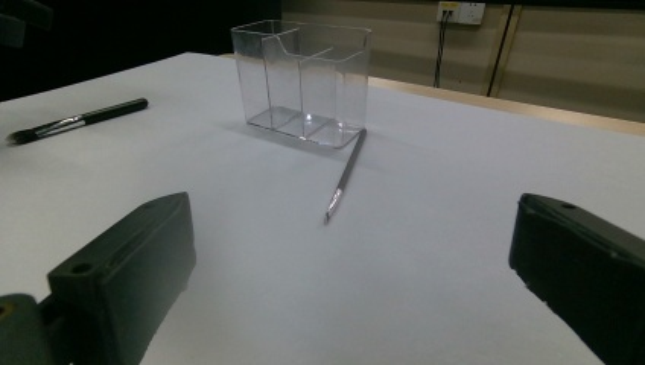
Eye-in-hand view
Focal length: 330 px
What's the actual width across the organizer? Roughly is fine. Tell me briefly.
Probably around 5 in.
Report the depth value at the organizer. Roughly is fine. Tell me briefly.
11 in, roughly.
